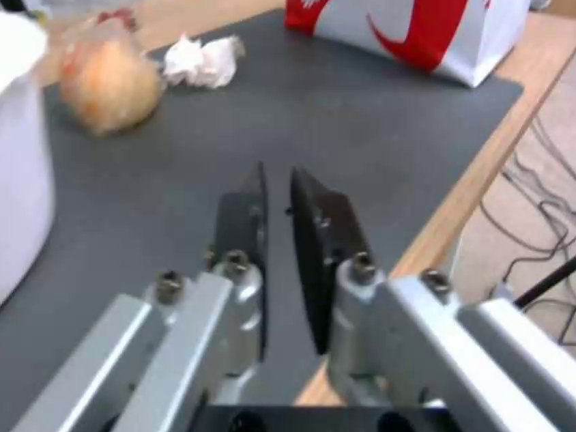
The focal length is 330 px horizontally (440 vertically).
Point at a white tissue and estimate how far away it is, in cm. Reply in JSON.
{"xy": [208, 67], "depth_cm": 37.2}
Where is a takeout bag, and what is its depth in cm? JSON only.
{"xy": [435, 7], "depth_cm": 35.9}
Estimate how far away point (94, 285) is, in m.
0.204
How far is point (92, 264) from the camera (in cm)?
21.6
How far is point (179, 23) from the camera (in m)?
0.557
